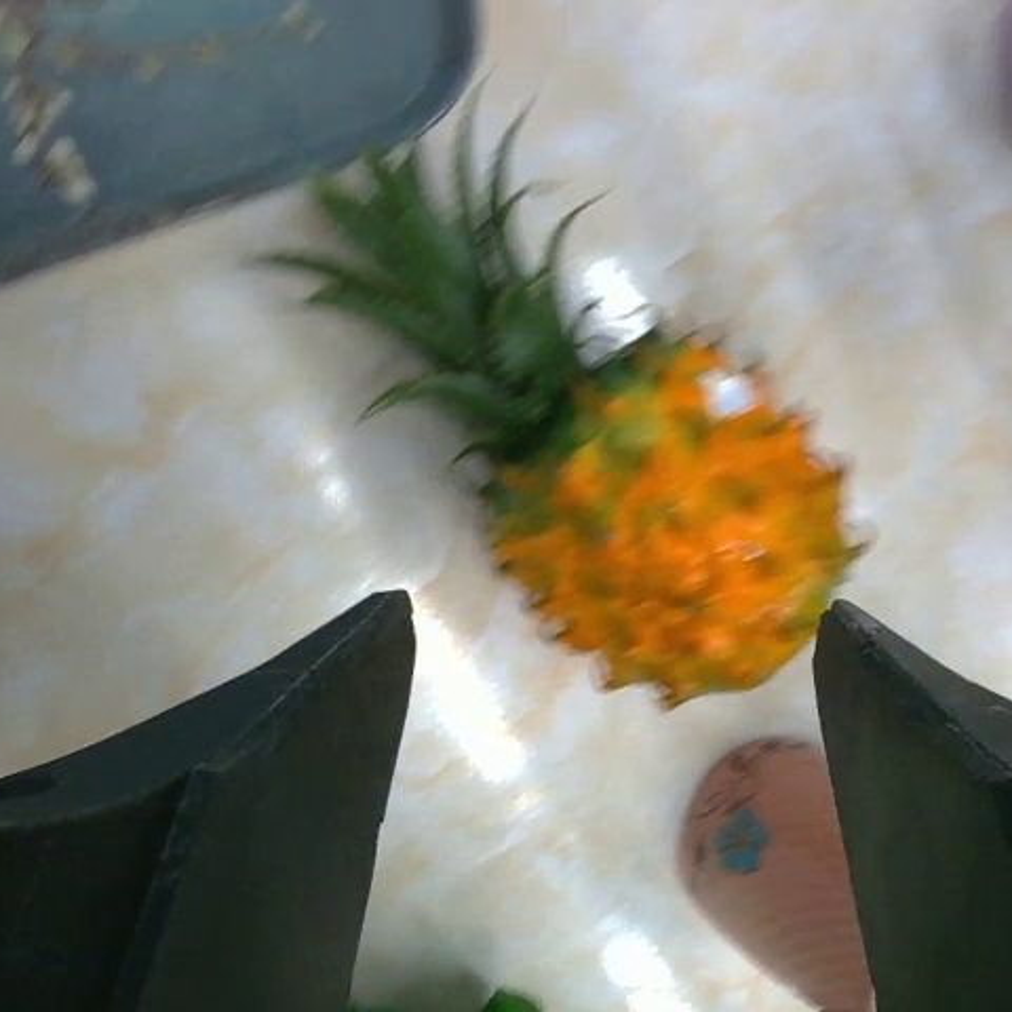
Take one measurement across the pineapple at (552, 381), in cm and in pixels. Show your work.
Actual span: about 16.9 cm
Edges: (363, 163), (791, 657)
Apparent span = sqrt((791 - 363)^2 + (657 - 163)^2) = 654 px
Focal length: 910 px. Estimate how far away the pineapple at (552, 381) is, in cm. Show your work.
Distance = focal length * actual span / apparent span = 910 * 16.9 / 654 = 23.5 cm
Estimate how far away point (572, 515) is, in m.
0.240
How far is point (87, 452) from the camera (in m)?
0.268
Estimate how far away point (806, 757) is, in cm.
34.6
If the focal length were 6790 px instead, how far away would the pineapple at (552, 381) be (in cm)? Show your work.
Distance = focal length * actual span / apparent span = 6790 * 16.9 / 654 = 175.5 cm
